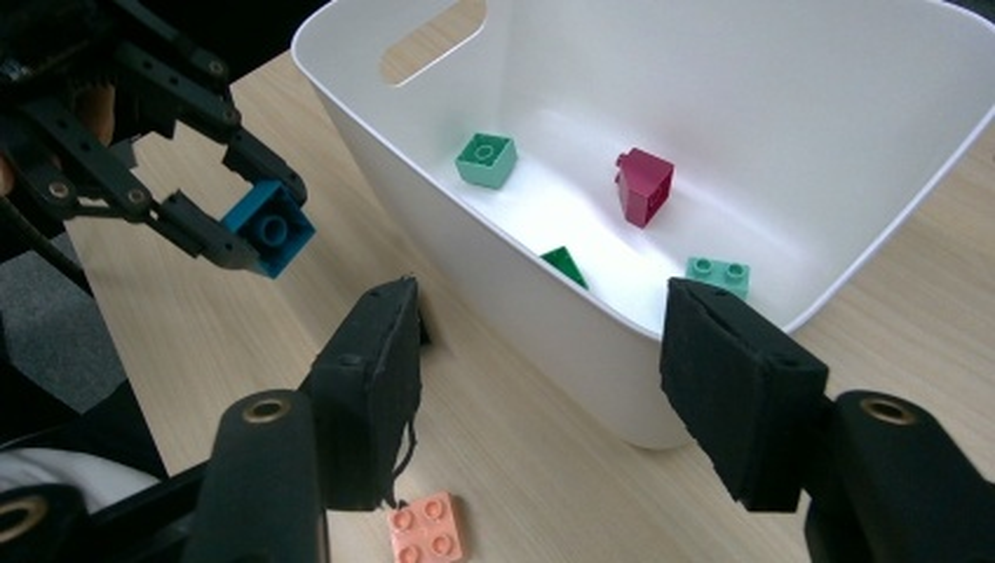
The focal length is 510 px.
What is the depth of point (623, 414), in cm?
21.2
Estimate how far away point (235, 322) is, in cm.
34.4
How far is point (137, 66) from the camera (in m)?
0.20
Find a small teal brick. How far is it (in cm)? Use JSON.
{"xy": [489, 158], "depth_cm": 35.7}
